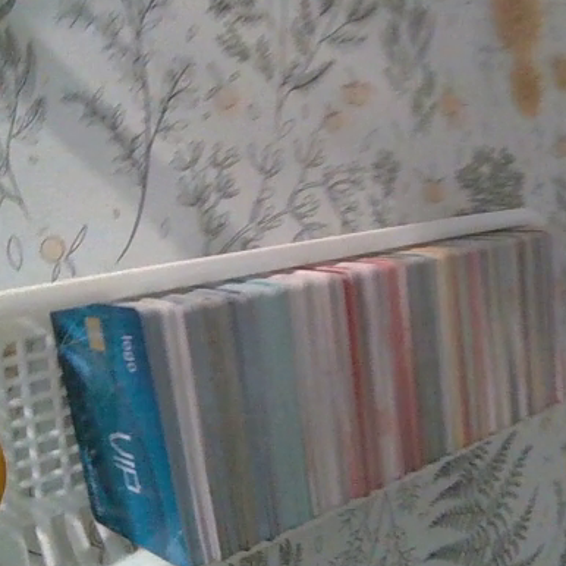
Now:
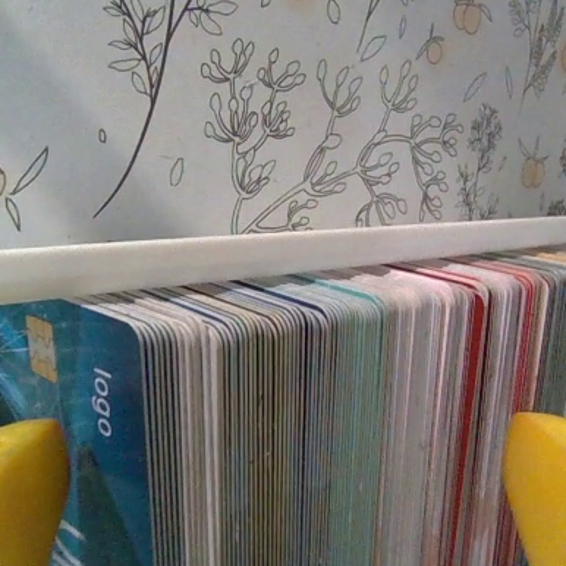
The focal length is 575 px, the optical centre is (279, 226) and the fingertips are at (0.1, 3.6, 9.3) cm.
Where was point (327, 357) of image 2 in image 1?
[248, 319]
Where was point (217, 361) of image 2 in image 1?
[182, 323]
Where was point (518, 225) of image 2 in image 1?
[393, 231]
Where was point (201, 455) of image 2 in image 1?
[182, 373]
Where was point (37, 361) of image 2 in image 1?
[93, 342]
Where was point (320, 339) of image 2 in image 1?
[241, 309]
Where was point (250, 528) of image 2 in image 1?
[217, 417]
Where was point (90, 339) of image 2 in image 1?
[117, 322]
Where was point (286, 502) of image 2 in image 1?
[238, 402]
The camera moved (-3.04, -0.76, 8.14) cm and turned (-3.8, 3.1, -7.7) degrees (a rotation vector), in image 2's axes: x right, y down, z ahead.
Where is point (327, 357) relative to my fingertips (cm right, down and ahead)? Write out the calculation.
In image 1: (248, 319)
Lens distortion: small
Corrected for the turn = (248, 319) rotated by (3.8, -3.1, 7.7) degrees = (208, 274)
Disparity in x = 208 - 327 = -119 px
Pixels from centre = 208 - 279 = -71 px
Depth = (focal length · move right - pixels from centre · move ahead) / disparity = (575 · (-3.04) - (-71) · 8.14) / (-119) = (-1748 - (-577.94)) / (-119) = -1170.06 / (-119) = 9.8 cm
Right of the camera = (x - centre x) · depth / focal length = (327 - 279) · 9.8 / 575 = 0.8 cm
Down from the camera = (y - centre y) · depth / focal length = (357 - 226) · 9.8 / 575 = 2.2 cm
From the fingertips = (right, down, depth) - fingertips = (0.8, 2.2, 9.8) - (0.1, 3.6, 9.3) = (0.7, -1.4, 0.5) cm
Between the fingers? maybe
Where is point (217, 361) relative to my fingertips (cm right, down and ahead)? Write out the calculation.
In image 1: (182, 323)
Lens distortion: small
Corrected for the turn = (182, 323) rotated by (3.8, -3.1, 7.7) degrees = (141, 269)
Disparity in y = 269 - 361 = -92 px
Pixels from centre = 269 - 226 = 43 px
Depth = (focal length · move down - pixels from centre · move ahead) / disparity = (575 · (-0.76) - 43 · 8.14) / (-92) = (-437 - 350.02) / (-92) = -787.02 / (-92) = 8.6 cm
Right of the camera = (x - centre x) · depth / focal length = (217 - 279) · 8.6 / 575 = -0.9 cm
Down from the camera = (y - centre y) · depth / focal length = (361 - 226) · 8.6 / 575 = 2.0 cm
From the fingertips = (right, down, depth) - fingertips = (-0.9, 2.0, 8.6) - (0.1, 3.6, 9.3) = (-1.0, -1.6, -0.7) cm
Between the fingers? maybe
